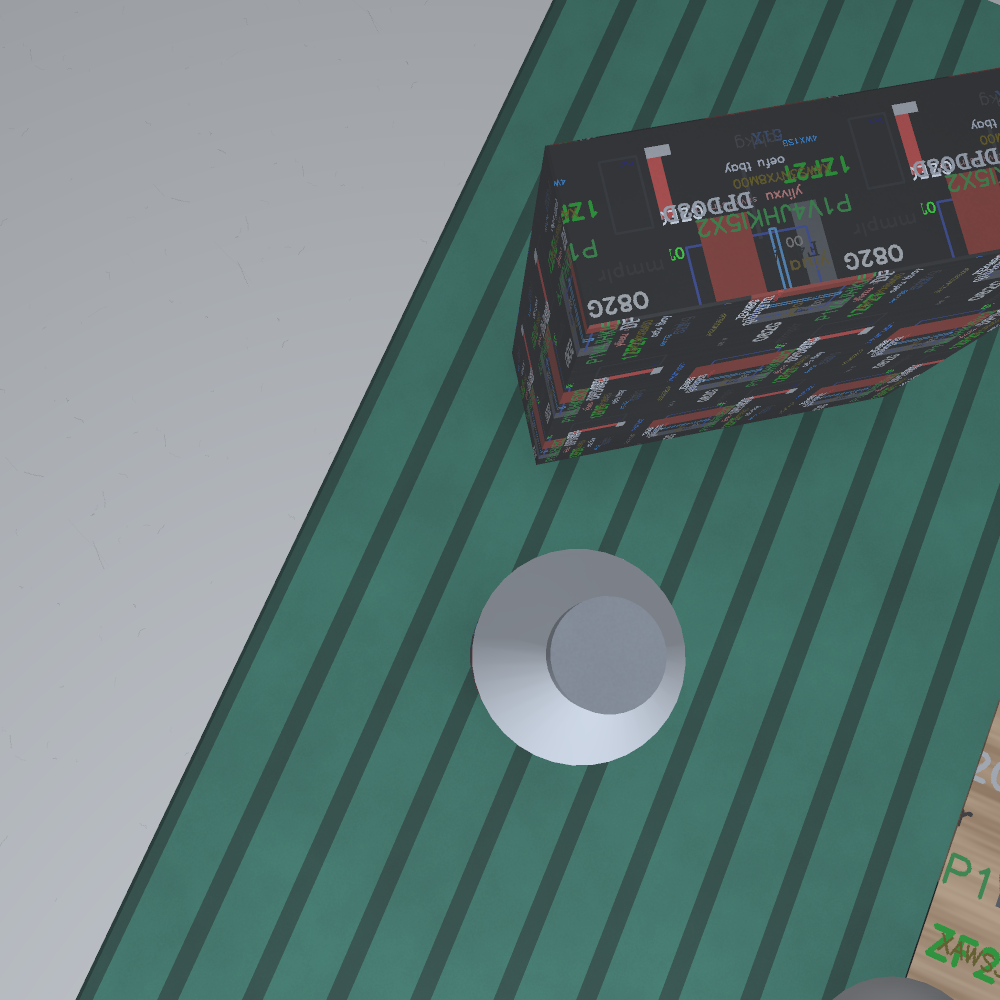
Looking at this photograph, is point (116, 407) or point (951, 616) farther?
point (116, 407)

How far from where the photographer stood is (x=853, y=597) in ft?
1.48

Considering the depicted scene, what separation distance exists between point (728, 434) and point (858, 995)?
0.26 m

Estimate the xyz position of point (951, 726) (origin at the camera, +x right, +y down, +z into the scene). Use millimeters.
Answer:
(212, 106, 444)

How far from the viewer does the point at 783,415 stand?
462 mm

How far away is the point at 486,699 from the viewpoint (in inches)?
11.67

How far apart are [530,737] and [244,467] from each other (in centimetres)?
84.8

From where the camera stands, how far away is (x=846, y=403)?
46.5cm

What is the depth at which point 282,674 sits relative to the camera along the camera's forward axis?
43.6 cm

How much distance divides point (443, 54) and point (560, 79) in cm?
76.3

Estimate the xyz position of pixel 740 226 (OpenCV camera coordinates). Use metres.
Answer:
(0.070, -0.079, 0.273)

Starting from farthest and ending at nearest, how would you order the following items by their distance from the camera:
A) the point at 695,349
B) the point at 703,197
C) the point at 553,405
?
the point at 553,405 > the point at 695,349 > the point at 703,197

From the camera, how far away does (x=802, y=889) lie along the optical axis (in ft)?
1.41

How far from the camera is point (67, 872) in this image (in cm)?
99.7

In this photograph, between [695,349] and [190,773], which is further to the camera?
[190,773]

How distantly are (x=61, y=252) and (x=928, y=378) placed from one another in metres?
0.99

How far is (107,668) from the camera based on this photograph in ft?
3.39
